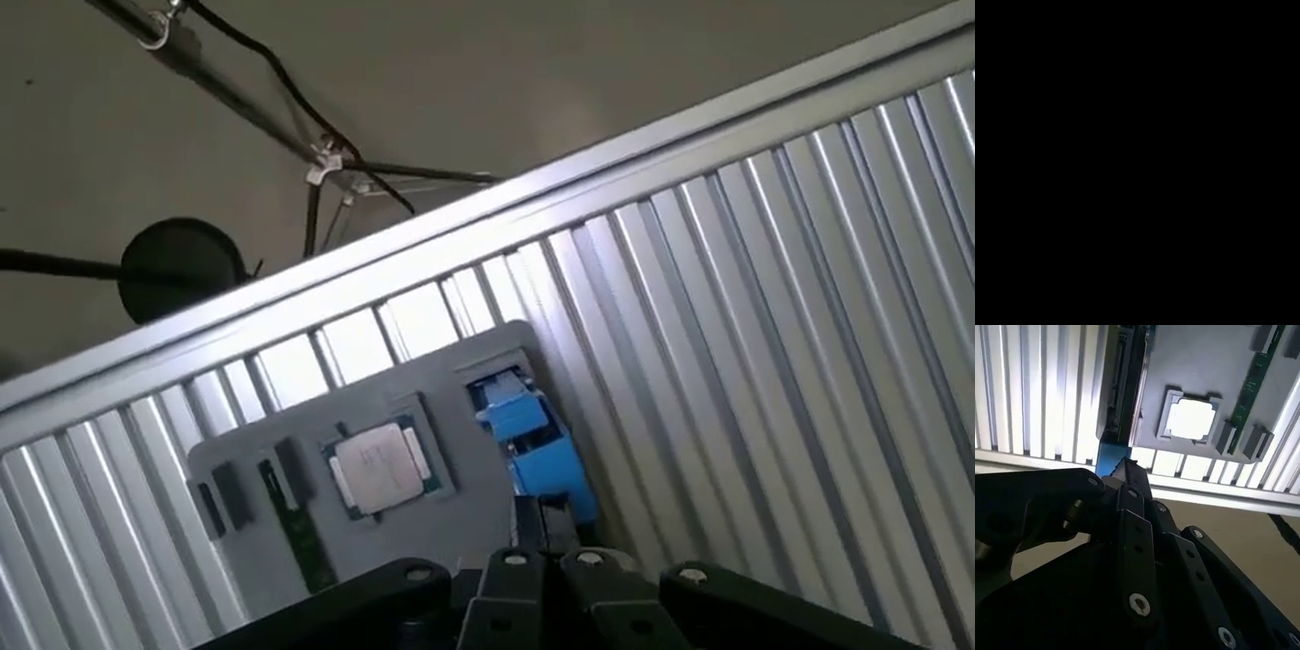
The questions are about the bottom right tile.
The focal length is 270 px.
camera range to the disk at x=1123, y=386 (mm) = 156
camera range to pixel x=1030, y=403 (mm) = 311
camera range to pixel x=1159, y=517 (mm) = 117
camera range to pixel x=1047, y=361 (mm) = 287
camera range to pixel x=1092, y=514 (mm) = 109
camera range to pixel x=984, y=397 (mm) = 304
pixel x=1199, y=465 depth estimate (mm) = 362
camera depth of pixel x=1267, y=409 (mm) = 312
